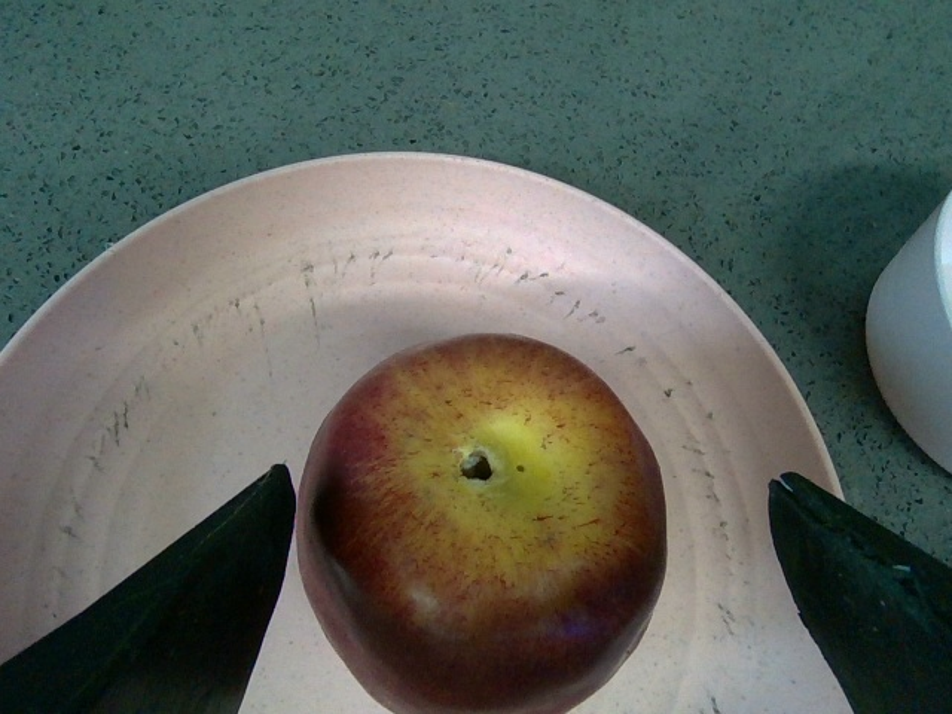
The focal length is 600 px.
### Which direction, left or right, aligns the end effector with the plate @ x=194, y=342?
Left.

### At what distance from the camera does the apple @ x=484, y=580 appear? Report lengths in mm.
~92 mm.

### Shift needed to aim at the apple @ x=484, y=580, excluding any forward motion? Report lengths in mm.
Left 7 mm; down 5 mm.

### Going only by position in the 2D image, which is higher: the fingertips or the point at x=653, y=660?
The fingertips.

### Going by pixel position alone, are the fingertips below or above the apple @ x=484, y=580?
Above.

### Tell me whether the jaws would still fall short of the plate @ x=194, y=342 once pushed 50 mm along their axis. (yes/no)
Yes.

